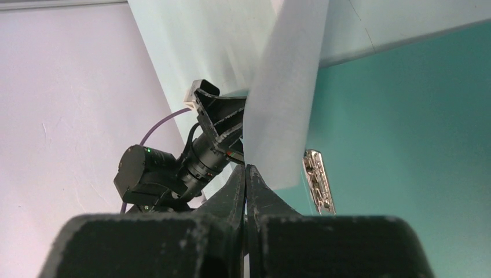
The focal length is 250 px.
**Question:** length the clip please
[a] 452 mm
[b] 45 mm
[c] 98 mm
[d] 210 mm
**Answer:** c

